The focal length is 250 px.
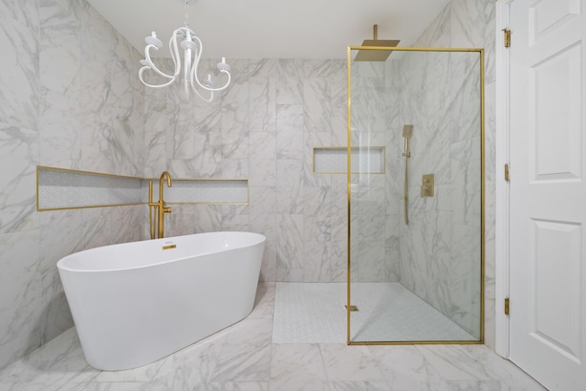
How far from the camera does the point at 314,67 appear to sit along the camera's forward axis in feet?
9.30

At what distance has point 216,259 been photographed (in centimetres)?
171

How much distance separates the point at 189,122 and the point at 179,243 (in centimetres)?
134

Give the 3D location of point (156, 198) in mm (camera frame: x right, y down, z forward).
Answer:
(-1550, 34, 2843)

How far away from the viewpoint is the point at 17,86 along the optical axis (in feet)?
4.81

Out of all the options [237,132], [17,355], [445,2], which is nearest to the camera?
[17,355]

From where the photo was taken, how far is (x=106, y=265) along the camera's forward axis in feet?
5.92

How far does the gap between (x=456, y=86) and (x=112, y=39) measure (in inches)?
112

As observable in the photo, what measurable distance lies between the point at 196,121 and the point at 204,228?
1188 mm

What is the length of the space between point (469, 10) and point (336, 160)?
5.21 ft

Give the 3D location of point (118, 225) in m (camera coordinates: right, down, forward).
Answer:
(-1.66, 0.28, 2.37)

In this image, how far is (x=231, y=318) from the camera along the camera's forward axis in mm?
1862

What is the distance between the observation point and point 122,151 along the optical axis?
2432 mm

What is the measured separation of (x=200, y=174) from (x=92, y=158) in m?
0.98

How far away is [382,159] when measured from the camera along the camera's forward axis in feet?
5.37

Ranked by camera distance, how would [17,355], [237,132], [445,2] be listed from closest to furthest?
[17,355]
[445,2]
[237,132]

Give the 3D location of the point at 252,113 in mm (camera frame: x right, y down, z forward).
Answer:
(-451, -916, 2823)

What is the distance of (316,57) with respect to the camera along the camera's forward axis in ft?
9.21

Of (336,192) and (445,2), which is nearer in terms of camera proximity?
(445,2)

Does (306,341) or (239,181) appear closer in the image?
(306,341)

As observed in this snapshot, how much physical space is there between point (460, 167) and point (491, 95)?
1.52 feet

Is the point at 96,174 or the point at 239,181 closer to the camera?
the point at 96,174

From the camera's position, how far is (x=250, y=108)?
2.82 metres
